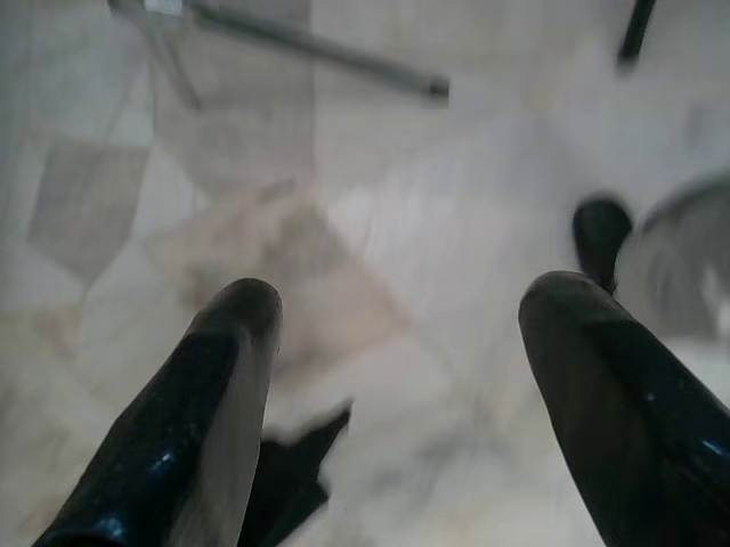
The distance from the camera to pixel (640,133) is 56.7 centimeters.
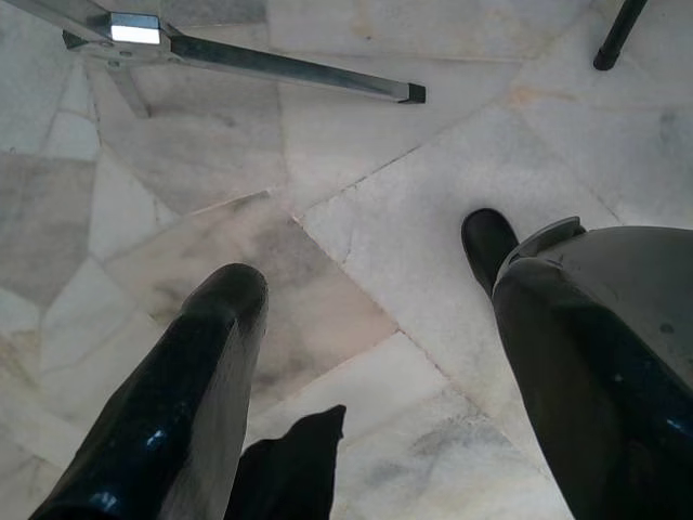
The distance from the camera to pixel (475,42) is 56.8 centimeters.
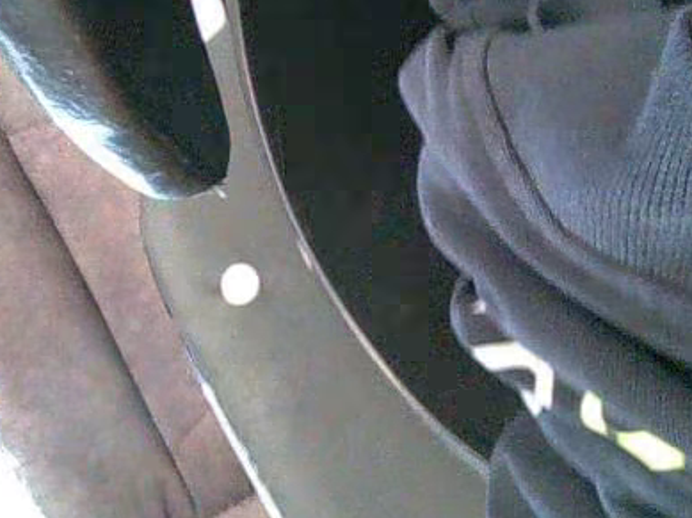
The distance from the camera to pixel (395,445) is 35.3 centimeters.
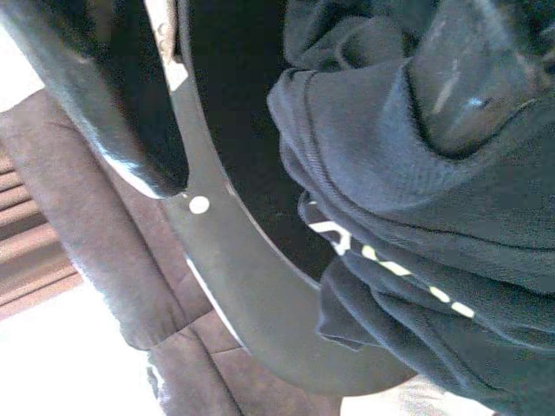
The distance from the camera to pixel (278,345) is 35.0 centimeters.
